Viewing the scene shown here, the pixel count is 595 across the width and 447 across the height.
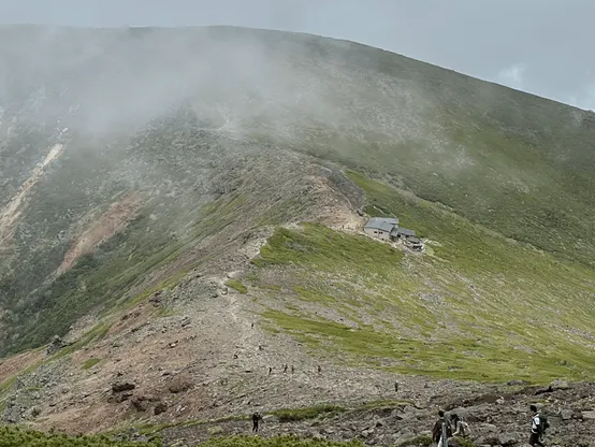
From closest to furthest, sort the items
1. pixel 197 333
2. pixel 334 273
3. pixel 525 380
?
1. pixel 525 380
2. pixel 197 333
3. pixel 334 273

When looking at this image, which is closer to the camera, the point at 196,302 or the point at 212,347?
the point at 212,347

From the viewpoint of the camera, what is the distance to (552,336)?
7526 centimetres

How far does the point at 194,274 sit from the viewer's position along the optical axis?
2777 inches

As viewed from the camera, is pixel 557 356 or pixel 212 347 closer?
pixel 212 347

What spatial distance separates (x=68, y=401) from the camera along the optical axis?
5243 cm

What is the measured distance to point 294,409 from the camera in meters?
40.4

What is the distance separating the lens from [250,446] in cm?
2234

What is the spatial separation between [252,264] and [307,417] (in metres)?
33.1

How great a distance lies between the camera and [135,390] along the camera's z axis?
50.0 meters

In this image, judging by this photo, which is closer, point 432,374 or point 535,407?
point 535,407

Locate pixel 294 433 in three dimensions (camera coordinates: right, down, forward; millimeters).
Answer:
(-88, 9665, 35094)

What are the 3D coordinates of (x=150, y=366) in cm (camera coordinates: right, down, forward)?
(-1023, 1003, 5302)

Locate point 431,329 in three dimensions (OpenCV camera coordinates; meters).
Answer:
(12.03, 9.52, 66.63)

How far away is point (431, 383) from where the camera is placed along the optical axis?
46260 millimetres

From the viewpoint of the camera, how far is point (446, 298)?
7919 cm

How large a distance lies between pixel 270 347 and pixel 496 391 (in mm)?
17142

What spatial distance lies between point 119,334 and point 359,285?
23564 mm

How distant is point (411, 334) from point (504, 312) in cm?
2183

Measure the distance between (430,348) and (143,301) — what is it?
28692mm

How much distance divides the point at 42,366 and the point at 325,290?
2569cm

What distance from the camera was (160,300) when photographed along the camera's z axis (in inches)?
2692

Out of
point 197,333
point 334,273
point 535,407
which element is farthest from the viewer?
point 334,273
